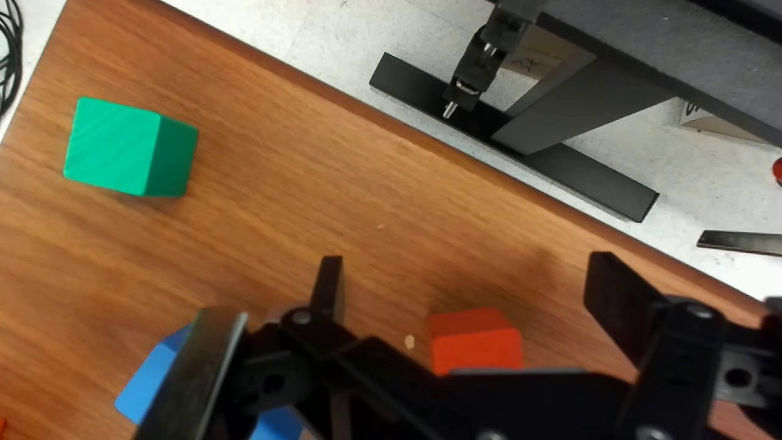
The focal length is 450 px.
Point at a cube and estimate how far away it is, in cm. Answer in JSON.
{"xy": [479, 344], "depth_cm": 14.1}
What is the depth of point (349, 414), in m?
0.098
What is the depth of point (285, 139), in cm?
17.7
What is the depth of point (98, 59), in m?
0.181
